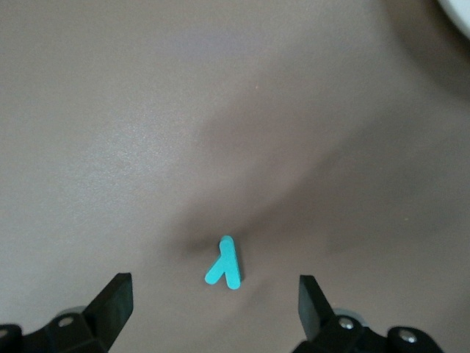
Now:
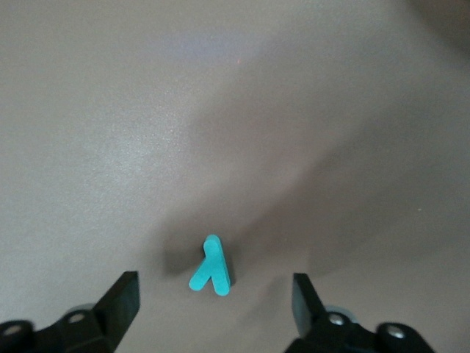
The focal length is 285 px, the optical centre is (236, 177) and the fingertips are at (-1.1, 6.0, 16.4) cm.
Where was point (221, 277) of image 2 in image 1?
[233, 273]
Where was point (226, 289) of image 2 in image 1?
[237, 283]
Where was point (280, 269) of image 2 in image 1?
[286, 264]
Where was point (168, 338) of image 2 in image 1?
[182, 327]
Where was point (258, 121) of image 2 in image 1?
[263, 126]
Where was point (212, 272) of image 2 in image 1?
[226, 268]
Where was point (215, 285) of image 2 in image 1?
[228, 280]
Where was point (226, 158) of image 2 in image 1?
[233, 160]
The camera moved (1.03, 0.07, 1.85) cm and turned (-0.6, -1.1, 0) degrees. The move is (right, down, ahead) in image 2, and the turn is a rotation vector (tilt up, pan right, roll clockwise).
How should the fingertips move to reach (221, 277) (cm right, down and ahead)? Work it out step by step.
In image 1: (233, 273)
Lens distortion: small
Corrected for the turn = (233, 273) rotated by (0.6, 1.1, 0) degrees = (238, 270)
Shift in x = 238 - 221 = 17 px
Pixels from centre = 238 - 236 = 2 px
Depth = (focal length * move right - pixels from centre * move ahead) / shift = (285 * 1.03 - 2 * 1.85) / 17 = (293.55 - 3.7) / 17 = 289.85 / 17 = 17.1 cm
Right of the camera = (x - centre x) * depth / focal length = (221 - 236) * 17.1 / 285 = -0.9 cm
Down from the camera = (y - centre y) * depth / focal length = (277 - 177) * 17.1 / 285 = 6.0 cm
From the fingertips = (right, down, depth) - fingertips = (-0.9, 6.0, 17.1) - (-1.1, 6.0, 16.4) = (0.2, 0.0, 0.7) cm
Between the fingers? maybe
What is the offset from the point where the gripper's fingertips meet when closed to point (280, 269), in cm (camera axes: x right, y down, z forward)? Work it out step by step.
In image 1: (286, 264)
Lens distortion: small
Corrected for the turn = (286, 264) rotated by (0.6, 1.1, 0) degrees = (291, 261)
Shift in x = 291 - 280 = 11 px
Pixels from centre = 291 - 236 = 55 px
Depth = (focal length * move right - pixels from centre * move ahead) / shift = (285 * 1.03 - 55 * 1.85) / 11 = (293.55 - 101.75) / 11 = 191.8 / 11 = 17.4 cm
Right of the camera = (x - centre x) * depth / focal length = (280 - 236) * 17.4 / 285 = 2.7 cm
Down from the camera = (y - centre y) * depth / focal length = (269 - 177) * 17.4 / 285 = 5.6 cm
From the fingertips = (right, down, depth) - fingertips = (2.7, 5.6, 17.4) - (-1.1, 6.0, 16.4) = (3.8, -0.4, 1.0) cm
Between the fingers? maybe
